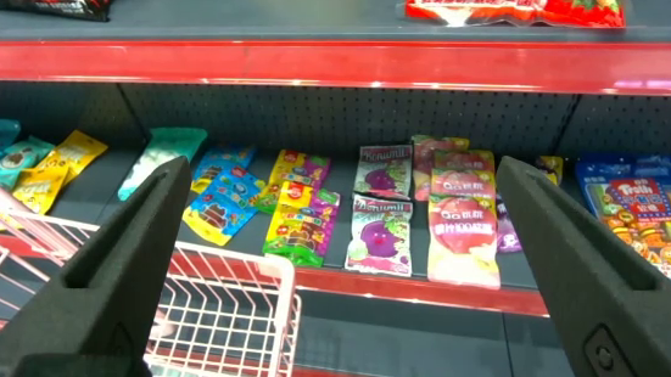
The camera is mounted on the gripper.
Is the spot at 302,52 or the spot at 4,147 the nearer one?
The spot at 302,52.
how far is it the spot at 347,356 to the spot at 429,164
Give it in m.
Approx. 0.513 m.
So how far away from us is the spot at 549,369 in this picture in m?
Approx. 0.927 m.
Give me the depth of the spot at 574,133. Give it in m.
Approx. 0.760 m.
